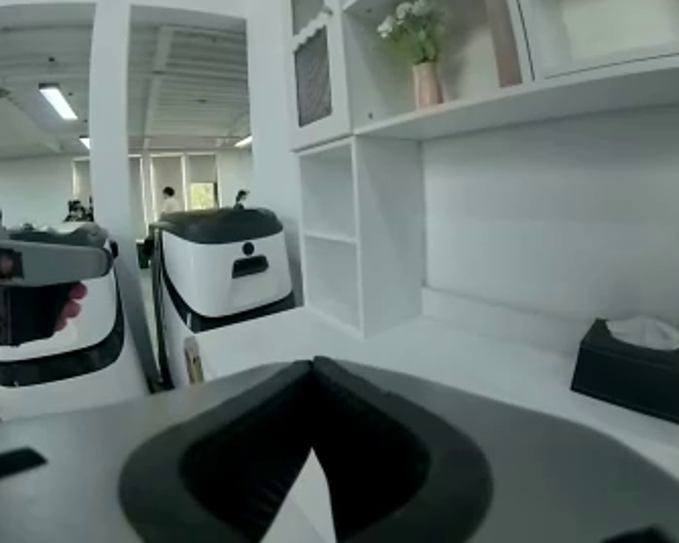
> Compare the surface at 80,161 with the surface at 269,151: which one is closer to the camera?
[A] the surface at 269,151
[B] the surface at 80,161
A
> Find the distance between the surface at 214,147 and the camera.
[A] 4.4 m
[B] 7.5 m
A
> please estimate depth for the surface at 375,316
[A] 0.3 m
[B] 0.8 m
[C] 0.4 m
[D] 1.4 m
B
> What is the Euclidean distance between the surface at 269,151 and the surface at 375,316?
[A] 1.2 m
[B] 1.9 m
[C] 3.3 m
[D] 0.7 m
A
